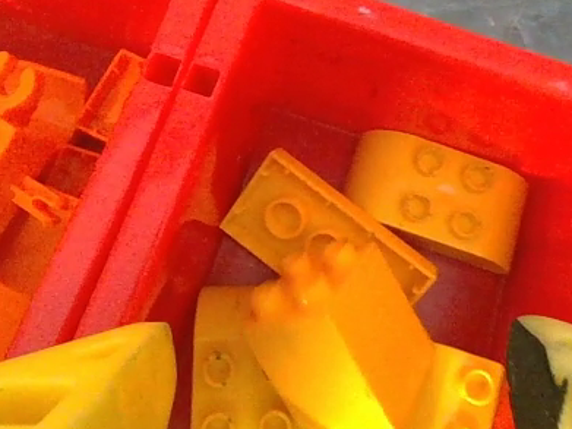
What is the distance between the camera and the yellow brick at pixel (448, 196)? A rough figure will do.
0.19 m

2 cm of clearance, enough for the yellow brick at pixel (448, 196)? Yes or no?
no

